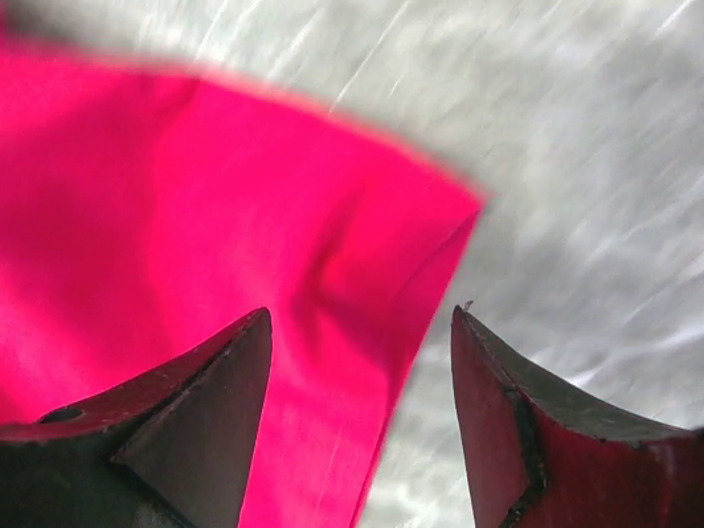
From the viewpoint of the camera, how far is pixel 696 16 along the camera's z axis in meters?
0.122

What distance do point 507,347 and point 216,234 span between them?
0.100 meters

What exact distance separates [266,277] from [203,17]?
7.9 centimetres

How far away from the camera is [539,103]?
137 mm

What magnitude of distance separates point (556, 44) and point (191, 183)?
11.2cm

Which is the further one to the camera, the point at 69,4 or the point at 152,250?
the point at 152,250

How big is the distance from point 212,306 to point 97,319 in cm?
4.1

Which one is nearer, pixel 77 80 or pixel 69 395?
pixel 77 80

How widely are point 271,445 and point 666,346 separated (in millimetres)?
147

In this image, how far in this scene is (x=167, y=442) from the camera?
0.261ft

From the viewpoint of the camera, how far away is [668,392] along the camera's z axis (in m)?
0.169

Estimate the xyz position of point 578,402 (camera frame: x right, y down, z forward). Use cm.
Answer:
(3.6, 2.2, 8.1)

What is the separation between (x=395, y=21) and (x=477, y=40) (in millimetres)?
22

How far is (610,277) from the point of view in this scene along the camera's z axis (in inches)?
6.11

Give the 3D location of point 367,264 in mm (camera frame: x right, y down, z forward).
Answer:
(5, 0, 165)

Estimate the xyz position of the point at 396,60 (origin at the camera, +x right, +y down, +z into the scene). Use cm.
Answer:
(1.2, -5.5, 13.8)

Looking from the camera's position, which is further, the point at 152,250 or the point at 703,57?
the point at 152,250

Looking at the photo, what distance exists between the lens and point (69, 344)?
188 millimetres

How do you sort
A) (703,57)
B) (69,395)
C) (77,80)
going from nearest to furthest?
1. (703,57)
2. (77,80)
3. (69,395)

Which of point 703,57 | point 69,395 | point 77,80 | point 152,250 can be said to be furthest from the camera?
point 69,395

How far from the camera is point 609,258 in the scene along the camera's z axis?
0.153 m

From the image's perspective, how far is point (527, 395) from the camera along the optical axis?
8.4cm

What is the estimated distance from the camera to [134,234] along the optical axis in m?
0.174
